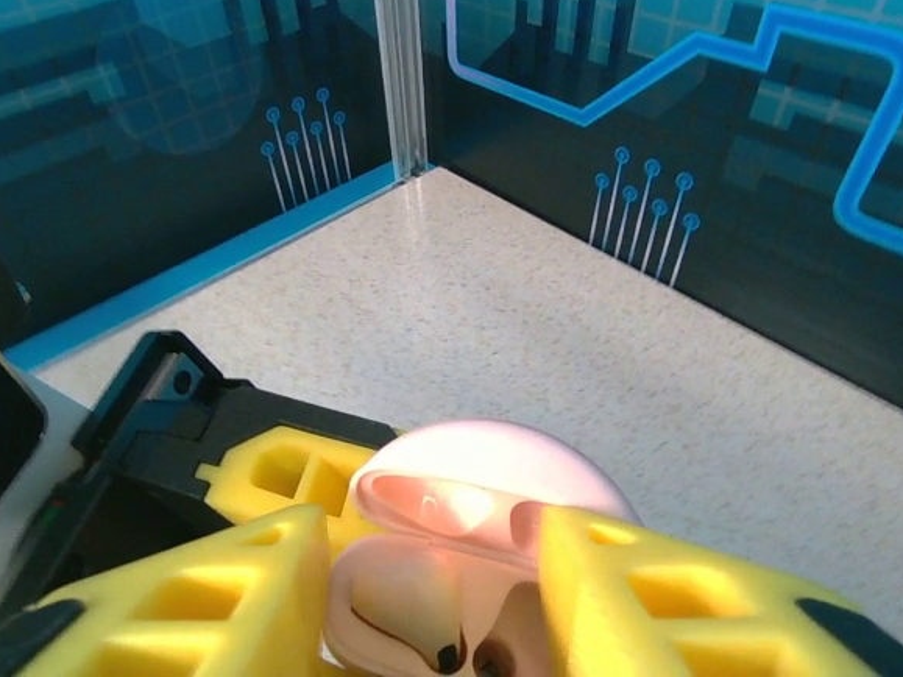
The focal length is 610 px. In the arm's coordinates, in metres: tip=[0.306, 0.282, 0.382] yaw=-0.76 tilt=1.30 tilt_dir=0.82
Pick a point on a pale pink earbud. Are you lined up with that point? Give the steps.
Pale pink earbud: at (400, 607)
Spot straight below the gripper: (435, 557)
Gap right in the image: about -0.006 m
Gap up in the image: about -0.007 m
Image right, in the arm's axes = (cos(yaw), sin(yaw)) = (cos(-0.76), sin(-0.76)) = (0.725, -0.689)
Image up, in the arm's axes = (-sin(yaw), cos(yaw)) = (0.689, 0.725)
Move = gap right * image right + gap up * image up = -0.006 * (0.725, -0.689) + (-0.007) * (0.689, 0.725) = (-0.009, -0.001) m
New position = tip + move = (0.306, 0.282) + (-0.009, -0.001) = (0.297, 0.281) m
Distance to move = sqrt((-0.009)^2 + (-0.001)^2) = 0.009 m
Lined up (within 0.02 m)? 0.009 < 0.02, so yes
